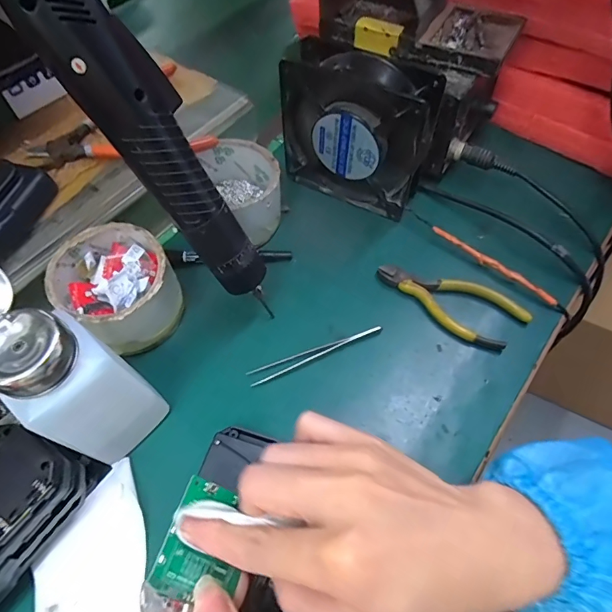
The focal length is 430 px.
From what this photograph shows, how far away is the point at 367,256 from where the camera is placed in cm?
38.0

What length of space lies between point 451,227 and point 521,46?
180mm

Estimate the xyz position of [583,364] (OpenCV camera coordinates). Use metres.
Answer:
(0.649, 0.137, 1.006)

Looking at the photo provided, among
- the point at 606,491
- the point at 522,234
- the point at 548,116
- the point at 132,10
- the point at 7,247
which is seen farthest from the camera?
the point at 132,10

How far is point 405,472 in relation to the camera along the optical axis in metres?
0.223

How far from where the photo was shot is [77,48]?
19.8 centimetres

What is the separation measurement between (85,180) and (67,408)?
205mm

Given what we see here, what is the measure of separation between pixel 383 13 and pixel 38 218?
1.124 feet

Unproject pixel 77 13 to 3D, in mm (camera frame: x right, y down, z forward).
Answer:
(-101, -129, 190)

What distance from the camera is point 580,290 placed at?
0.354 metres

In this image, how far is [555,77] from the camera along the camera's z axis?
40.1 centimetres

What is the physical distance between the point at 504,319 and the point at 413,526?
0.205m

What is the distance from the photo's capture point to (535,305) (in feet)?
1.141

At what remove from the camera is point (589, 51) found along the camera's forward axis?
36.5 cm

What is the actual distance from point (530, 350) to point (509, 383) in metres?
0.035

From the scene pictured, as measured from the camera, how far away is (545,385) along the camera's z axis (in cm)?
106.4

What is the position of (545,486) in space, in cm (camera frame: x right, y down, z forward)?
(13.4, 10.1, 24.0)

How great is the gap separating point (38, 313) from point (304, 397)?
0.575ft

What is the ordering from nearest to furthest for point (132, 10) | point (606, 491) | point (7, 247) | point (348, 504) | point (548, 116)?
point (348, 504) → point (606, 491) → point (7, 247) → point (548, 116) → point (132, 10)

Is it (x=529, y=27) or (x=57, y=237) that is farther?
(x=529, y=27)

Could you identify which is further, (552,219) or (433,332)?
(552,219)

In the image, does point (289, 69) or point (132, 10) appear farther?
point (132, 10)

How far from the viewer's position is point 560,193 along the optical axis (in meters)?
0.440
